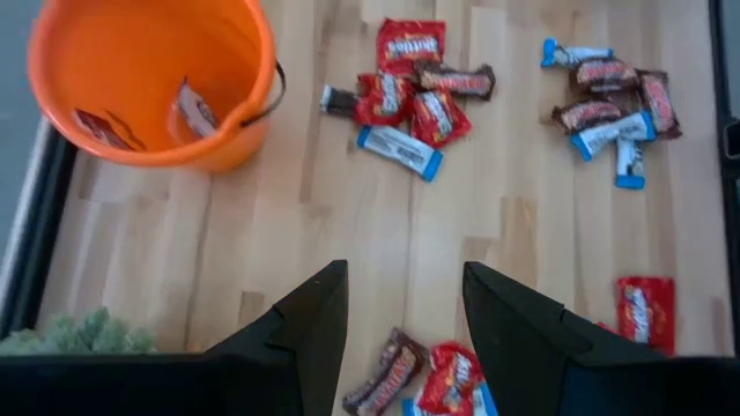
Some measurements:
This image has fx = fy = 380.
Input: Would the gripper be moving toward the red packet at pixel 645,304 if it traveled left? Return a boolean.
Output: False
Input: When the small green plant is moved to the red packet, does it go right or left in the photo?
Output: Right.
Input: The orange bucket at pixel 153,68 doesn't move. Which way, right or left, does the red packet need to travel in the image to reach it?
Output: Left.
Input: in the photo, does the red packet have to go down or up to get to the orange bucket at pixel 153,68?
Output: Up.
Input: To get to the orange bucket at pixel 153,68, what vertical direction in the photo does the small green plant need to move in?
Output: Up.
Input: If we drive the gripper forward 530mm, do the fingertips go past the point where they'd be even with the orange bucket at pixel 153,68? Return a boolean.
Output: True
